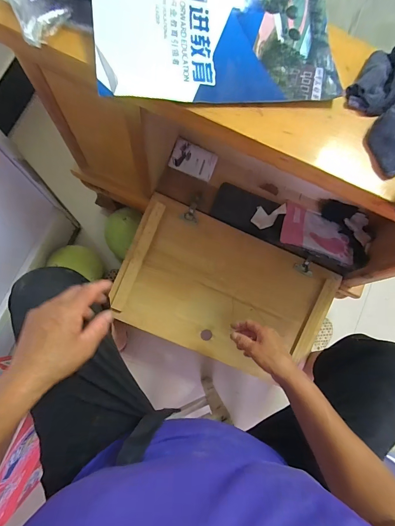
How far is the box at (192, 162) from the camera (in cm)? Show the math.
Edge pixels: (171, 151), (214, 170)
Real size ≈ 10.8 cm
Apparent size = √((214 − 171)² + (170 − 151)²) = 47 px
Focal length ≈ 290 px
Distance from the camera = focal length × real size / apparent size = 290 × 10.8 / 47 = 66.6 cm
